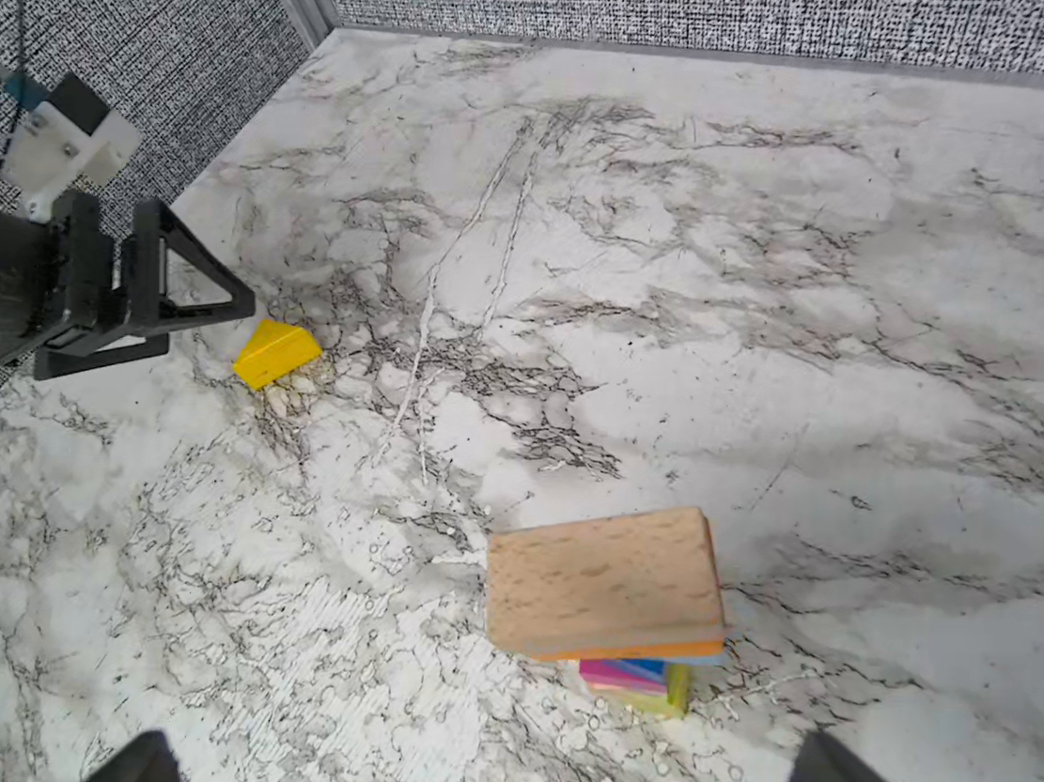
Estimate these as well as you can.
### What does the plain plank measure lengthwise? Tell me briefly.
The longest visible dimension of the plain plank is 5.9 cm.

